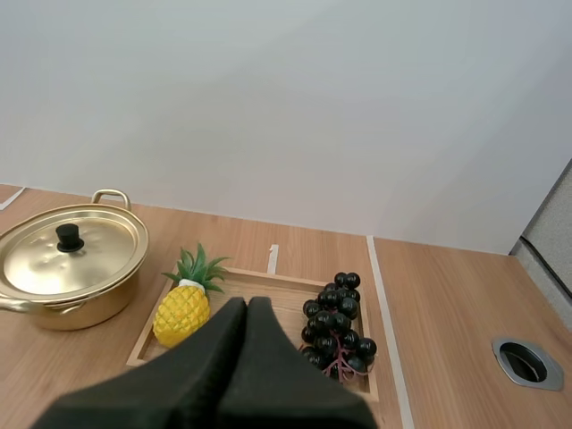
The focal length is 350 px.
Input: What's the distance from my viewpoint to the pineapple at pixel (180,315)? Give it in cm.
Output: 36.0 cm
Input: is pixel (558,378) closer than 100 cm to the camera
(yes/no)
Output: yes
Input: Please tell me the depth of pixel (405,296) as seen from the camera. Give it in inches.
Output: 20.2 in
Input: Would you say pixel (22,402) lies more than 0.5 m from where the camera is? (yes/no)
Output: no
